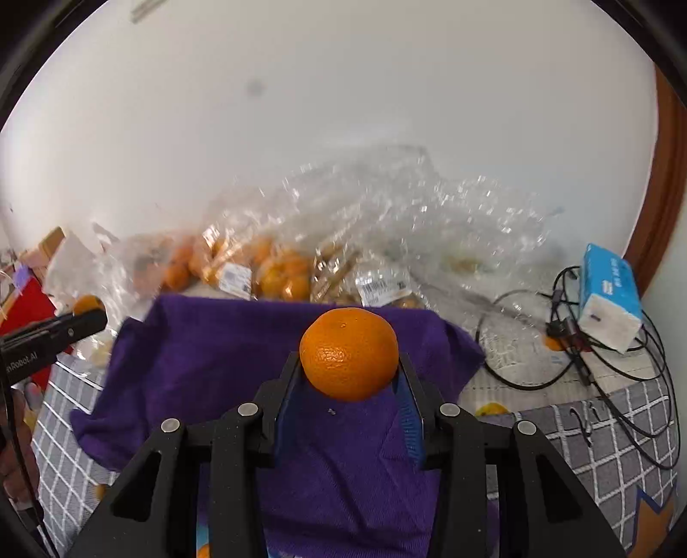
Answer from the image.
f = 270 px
Question: Ignore everything else; how wide is the large orange located at (349, 347)?
Answer: Approximately 4.0 centimeters

Question: Say the depth of the purple towel.
Answer: Approximately 24.3 centimeters

Question: Taking depth into account, what's the distance between the purple towel located at (199, 357) and the large orange located at (349, 347)?
Answer: Approximately 22.1 centimeters

Question: Can you tell how far the large orange located at (349, 347) is from the camera?
Answer: Approximately 9.8 centimeters

